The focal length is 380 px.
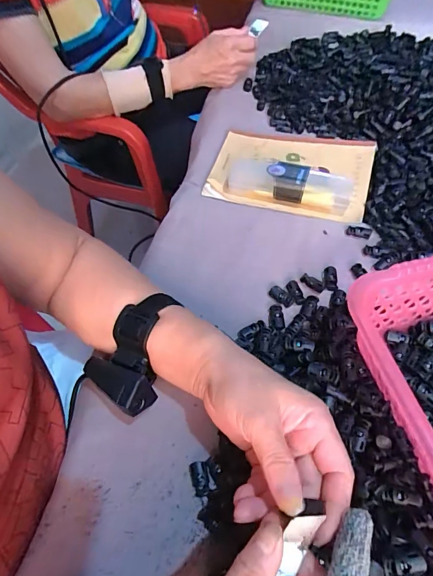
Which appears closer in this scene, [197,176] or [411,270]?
[411,270]

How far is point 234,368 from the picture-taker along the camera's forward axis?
0.915ft

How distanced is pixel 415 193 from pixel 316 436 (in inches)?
14.73

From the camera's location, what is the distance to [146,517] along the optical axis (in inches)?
11.74

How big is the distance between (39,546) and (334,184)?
48.4cm

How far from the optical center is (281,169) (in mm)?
497

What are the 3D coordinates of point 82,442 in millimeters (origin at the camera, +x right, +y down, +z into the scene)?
(-122, 141, 329)

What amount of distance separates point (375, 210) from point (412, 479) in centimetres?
32.6

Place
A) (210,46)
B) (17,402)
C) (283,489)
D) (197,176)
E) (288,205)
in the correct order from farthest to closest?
(210,46), (197,176), (288,205), (17,402), (283,489)

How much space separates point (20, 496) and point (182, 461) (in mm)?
135

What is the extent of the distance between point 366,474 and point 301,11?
905mm

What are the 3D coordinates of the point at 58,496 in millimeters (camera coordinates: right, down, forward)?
(-133, 175, 302)

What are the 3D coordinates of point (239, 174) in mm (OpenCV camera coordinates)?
(30, -149, 515)

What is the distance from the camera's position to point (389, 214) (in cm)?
48.8

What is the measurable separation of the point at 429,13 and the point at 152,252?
2.730 ft

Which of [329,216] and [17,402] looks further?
[329,216]

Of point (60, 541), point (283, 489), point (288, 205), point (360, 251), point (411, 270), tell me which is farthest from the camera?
point (288, 205)

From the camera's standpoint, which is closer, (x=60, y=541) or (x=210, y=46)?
(x=60, y=541)

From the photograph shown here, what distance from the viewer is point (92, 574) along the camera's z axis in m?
0.273

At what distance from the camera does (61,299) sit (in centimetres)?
35.3

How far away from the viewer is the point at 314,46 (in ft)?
2.452

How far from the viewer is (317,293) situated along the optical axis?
42.0cm

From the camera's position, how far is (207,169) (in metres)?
0.568
